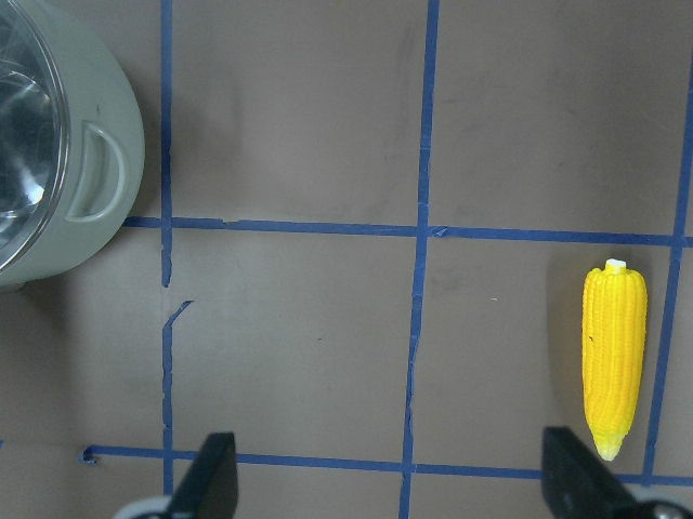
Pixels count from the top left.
viewer distance to point (46, 243) (cm)	35.6
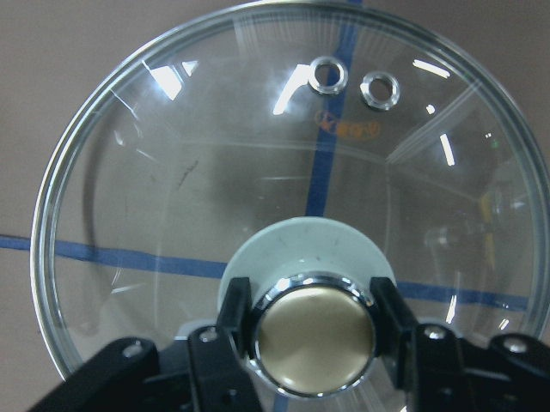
viewer distance to point (59, 241) (cm)	21.1
